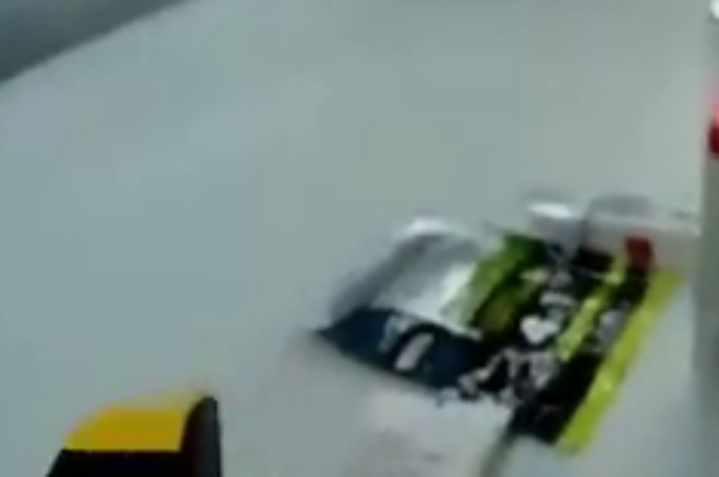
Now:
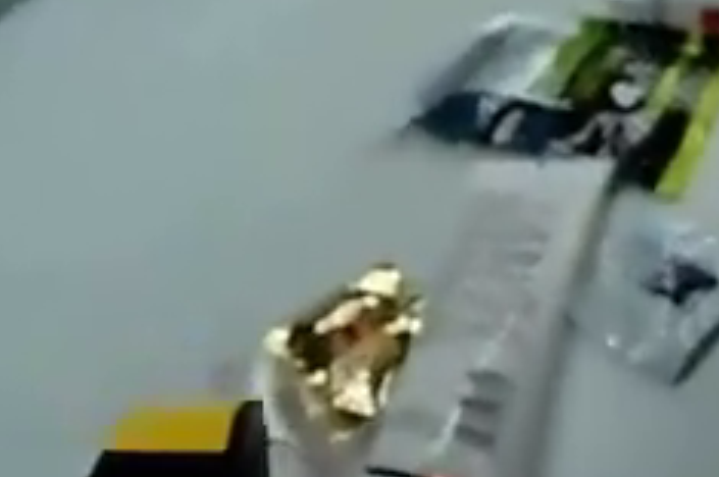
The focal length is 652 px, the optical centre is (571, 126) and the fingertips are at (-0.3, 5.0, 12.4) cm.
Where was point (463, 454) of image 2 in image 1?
out of view
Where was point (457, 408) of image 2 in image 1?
out of view
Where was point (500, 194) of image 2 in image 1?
[392, 432]
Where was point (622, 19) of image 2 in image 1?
[547, 239]
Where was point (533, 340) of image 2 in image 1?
out of view
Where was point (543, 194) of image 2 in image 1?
[434, 438]
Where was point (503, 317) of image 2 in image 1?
out of view
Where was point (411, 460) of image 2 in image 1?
out of view
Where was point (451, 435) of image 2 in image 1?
out of view
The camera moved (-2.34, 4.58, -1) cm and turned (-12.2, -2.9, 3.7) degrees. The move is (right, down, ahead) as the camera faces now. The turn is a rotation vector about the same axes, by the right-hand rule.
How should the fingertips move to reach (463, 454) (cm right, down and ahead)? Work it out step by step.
Match in image 1: out of view, so can't triangulate
Depth ~ 16.4 cm
Right of the camera ~ -3.0 cm
Down from the camera ~ 9.1 cm
From the fingertips = (right, down, depth) - fingertips = (-3.0, 9.1, 16.4) - (-0.3, 5.0, 12.4) = (-2.7, 4.1, 4.0) cm
Would closing now pinch that exact spot? no
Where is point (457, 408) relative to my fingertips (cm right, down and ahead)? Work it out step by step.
Match in image 1: out of view, so can't triangulate
Depth ~ 17.6 cm
Right of the camera ~ -3.3 cm
Down from the camera ~ 8.2 cm
From the fingertips = (right, down, depth) - fingertips = (-3.3, 8.2, 17.6) - (-0.3, 5.0, 12.4) = (-3.0, 3.2, 5.2) cm
Would closing now pinch that exact spot? no
